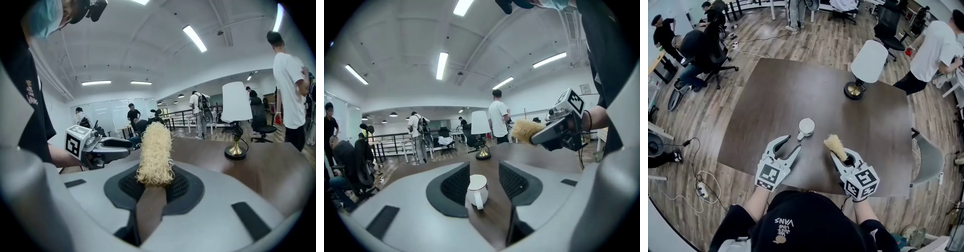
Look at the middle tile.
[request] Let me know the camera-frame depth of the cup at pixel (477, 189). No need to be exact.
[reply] 17 cm.
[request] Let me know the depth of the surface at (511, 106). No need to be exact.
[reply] 441 cm.
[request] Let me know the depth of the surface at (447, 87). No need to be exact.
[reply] 341 cm.
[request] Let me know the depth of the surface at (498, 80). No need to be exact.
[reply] 364 cm.
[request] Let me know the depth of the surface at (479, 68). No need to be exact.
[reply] 277 cm.
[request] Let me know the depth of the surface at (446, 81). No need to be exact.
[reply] 333 cm.
